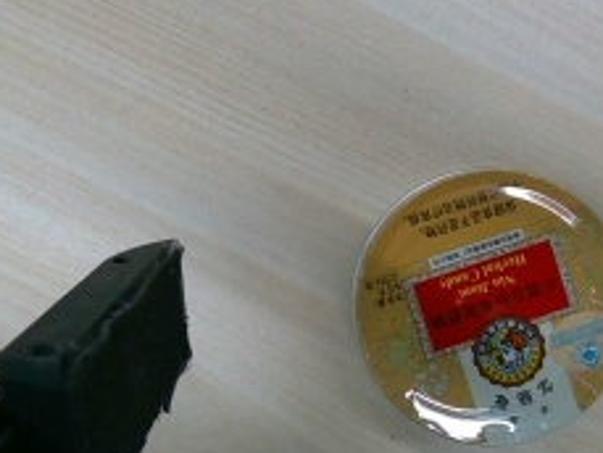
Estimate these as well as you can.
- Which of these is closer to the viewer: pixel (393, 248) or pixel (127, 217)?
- pixel (393, 248)
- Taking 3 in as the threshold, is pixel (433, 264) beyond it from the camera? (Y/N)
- Y
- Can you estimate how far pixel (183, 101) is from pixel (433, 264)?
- ~3 in
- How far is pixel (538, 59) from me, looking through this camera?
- ~6 in
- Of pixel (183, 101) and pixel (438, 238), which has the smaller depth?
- pixel (438, 238)
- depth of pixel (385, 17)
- ~6 in
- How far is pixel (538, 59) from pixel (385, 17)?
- ~2 in
